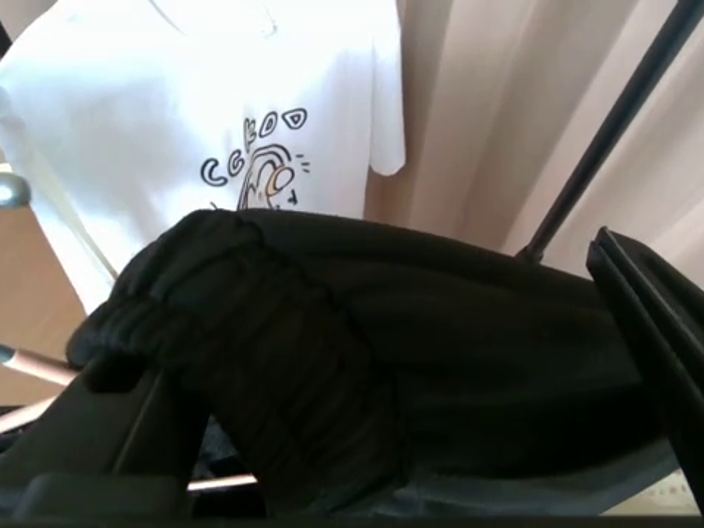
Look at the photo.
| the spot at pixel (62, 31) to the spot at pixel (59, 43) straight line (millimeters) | 10 |
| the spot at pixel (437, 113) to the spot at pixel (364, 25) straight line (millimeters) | 209 |
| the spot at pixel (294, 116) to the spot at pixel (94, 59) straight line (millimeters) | 246 |
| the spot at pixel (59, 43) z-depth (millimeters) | 387 |
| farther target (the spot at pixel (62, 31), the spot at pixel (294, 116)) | spot at pixel (294, 116) |
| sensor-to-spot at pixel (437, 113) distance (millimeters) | 727 |
